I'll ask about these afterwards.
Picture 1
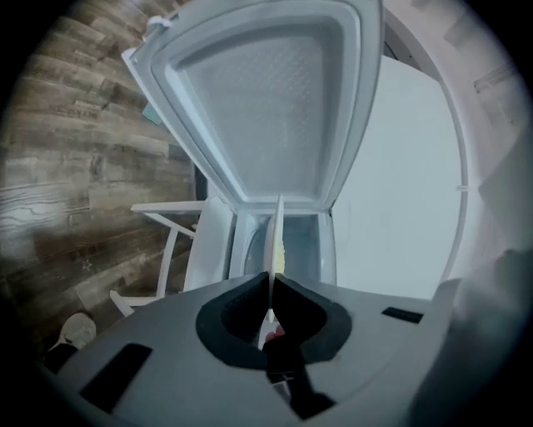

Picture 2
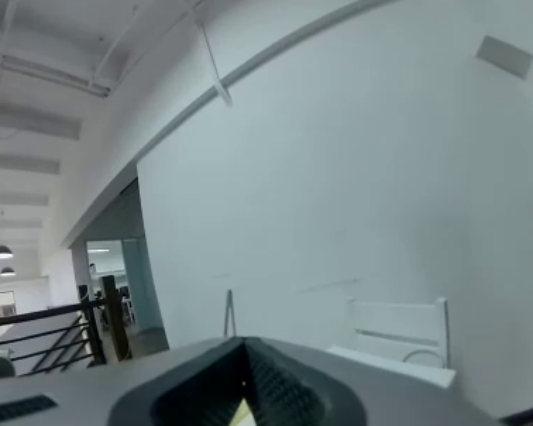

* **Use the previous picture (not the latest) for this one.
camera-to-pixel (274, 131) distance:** 13 centimetres
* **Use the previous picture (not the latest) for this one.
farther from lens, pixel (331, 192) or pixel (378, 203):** pixel (378, 203)
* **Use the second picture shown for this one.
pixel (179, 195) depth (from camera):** 133 centimetres
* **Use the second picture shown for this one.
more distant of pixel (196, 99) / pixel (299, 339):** pixel (196, 99)
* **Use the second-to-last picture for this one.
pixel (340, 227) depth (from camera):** 60 centimetres
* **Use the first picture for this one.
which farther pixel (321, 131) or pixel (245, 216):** pixel (245, 216)
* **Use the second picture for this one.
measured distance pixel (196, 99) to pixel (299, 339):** 147 centimetres
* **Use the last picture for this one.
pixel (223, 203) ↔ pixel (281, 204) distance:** 34 centimetres
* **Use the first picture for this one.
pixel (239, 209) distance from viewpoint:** 31 centimetres
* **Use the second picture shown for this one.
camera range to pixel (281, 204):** 98 centimetres
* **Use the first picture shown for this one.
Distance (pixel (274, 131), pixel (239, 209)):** 22 centimetres
